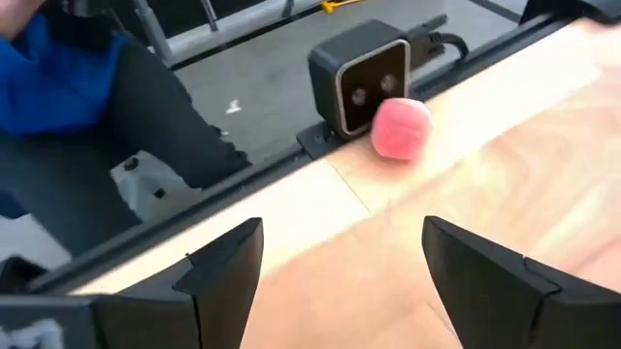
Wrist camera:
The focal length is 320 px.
Prompt: right shift needed to reach the pink ball?
Response: Yes.

Prompt: In the wrist camera's image, what's the vertical gap between the pink ball and the gripper's pointing direction, in metres?
Response: Up by 0.027 m.

Prompt: How far in front of the tool tip does the pink ball sit along the tool axis, ignoring sideways offset, in metres?
Response: 0.058 m.

